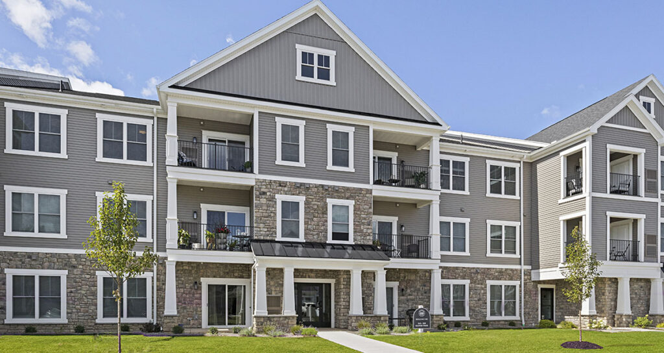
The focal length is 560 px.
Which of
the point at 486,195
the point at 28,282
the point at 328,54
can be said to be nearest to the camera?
the point at 28,282

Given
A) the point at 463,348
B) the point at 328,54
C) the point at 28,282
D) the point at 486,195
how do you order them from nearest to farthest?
the point at 463,348
the point at 28,282
the point at 328,54
the point at 486,195

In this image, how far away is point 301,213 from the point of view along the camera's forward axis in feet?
72.5

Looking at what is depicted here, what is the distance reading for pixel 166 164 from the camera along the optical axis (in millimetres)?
20375

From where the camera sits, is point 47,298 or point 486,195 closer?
point 47,298

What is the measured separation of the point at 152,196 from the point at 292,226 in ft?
18.2

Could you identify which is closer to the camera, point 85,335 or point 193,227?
point 85,335

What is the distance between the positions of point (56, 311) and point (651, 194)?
25903mm

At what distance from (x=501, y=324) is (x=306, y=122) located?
13.6 metres

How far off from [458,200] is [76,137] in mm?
17121

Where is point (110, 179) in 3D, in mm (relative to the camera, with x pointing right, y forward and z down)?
(-8396, 21094, 111)

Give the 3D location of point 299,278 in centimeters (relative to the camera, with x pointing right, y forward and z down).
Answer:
(-131, 2230, 407)

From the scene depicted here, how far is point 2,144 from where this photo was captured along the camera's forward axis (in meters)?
19.8

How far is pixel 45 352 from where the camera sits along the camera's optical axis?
1405 cm

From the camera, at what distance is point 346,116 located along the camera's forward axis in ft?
75.7

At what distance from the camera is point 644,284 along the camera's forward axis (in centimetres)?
2523

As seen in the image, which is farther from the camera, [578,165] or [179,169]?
[578,165]

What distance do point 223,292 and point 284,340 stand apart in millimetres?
5547

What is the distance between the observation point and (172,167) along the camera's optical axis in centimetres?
2042

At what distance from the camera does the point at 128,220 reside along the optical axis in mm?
14180

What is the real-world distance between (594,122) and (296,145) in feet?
45.1

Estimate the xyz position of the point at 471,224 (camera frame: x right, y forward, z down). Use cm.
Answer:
(678, 2712, 236)

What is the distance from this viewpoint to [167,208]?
20.8m
